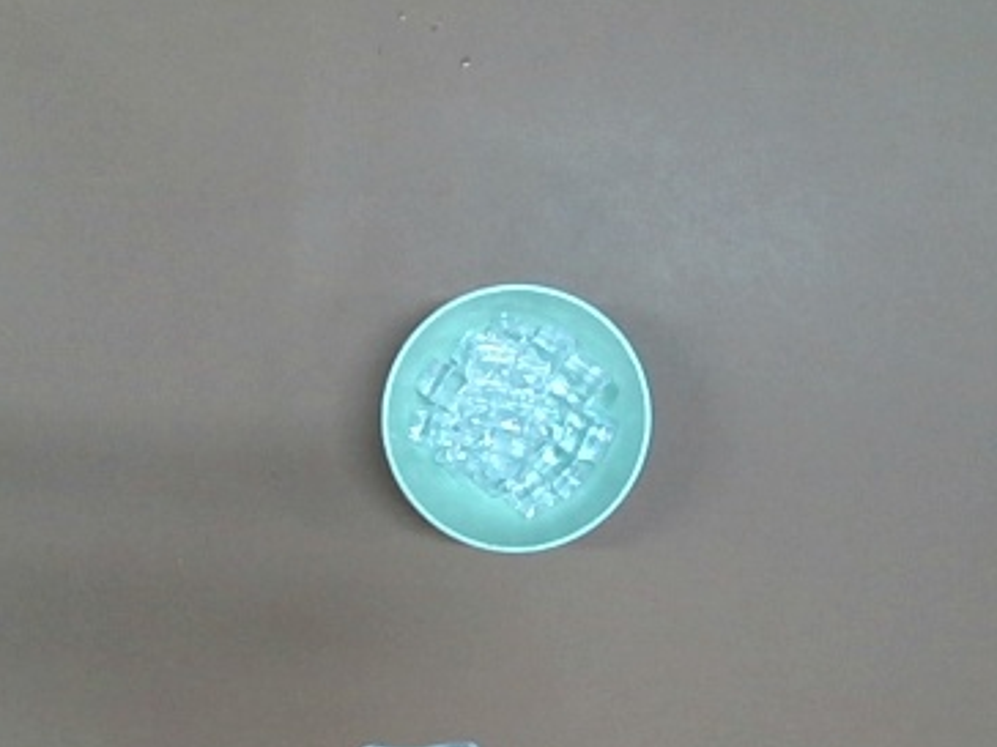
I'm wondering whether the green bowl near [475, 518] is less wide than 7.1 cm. nope
